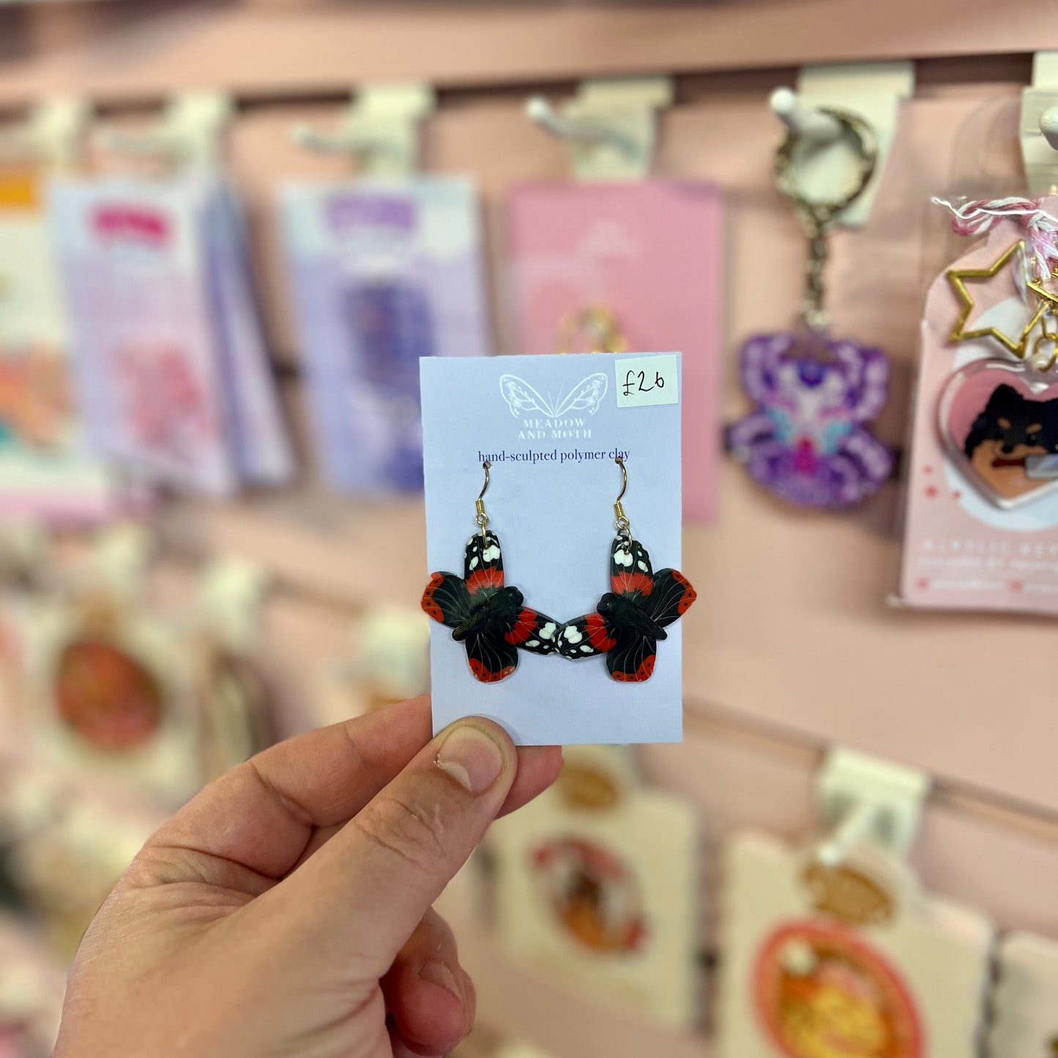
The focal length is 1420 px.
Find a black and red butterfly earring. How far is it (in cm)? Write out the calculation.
Position in the image: (627, 606)
Endpoints: (615, 678), (623, 460)
Size in the image = √((623 - 615)² + (678 - 460)²) = 218 px
Physical size ≈ 5.6 cm
Depth = focal length · physical size / size in the image = 1420 · 5.6 / 218 = 36.5 cm
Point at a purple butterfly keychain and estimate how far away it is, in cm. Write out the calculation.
Position in the image: (813, 373)
Endpoints: (810, 504), (826, 110)
Size in the image = √((826 - 810)² + (504 - 110)²) = 394 px
Physical size ≈ 11.9 cm
Depth = focal length · physical size / size in the image = 1420 · 11.9 / 394 = 42.9 cm
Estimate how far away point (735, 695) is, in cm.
49.6
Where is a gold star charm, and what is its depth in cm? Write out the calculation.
Position in the image: (968, 304)
Endpoints: (970, 268), (1021, 359)
Size in the image = √((1021 - 970)² + (359 - 268)²) = 104 px
Physical size ≈ 2.7 cm
Depth = focal length · physical size / size in the image = 1420 · 2.7 / 104 = 36.9 cm
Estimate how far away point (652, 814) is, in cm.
52.8
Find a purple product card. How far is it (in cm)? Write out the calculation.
Position in the image: (556, 525)
Endpoints: (544, 356), (570, 744)
Size in the image = √((570 - 544)² + (744 - 356)²) = 389 px
Physical size ≈ 9.9 cm
Depth = focal length · physical size / size in the image = 1420 · 9.9 / 389 = 36.1 cm
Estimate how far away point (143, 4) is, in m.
0.535
